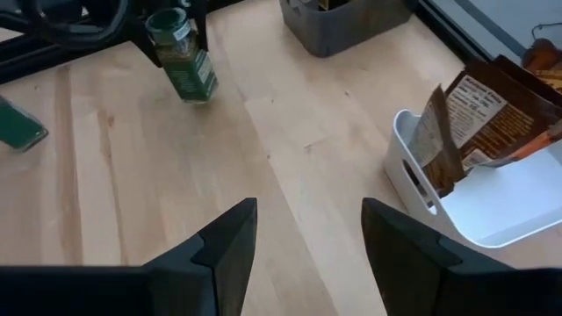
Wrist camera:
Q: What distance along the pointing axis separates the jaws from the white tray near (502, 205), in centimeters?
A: 16.8 centimeters
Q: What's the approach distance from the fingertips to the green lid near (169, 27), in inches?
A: 8.8 inches
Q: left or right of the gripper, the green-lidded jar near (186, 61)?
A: Left
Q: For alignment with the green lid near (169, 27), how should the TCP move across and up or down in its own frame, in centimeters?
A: Left 12.8 centimeters and up 7.9 centimeters
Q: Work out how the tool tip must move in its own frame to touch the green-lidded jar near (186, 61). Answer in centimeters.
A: Left 11.9 centimeters, up 4.6 centimeters and forward 24.0 centimeters
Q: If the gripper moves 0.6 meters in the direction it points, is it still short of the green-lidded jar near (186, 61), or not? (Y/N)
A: N
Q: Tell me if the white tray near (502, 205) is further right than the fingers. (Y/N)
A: Y
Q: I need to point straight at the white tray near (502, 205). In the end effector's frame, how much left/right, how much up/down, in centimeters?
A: Right 22.3 centimeters and down 9.7 centimeters
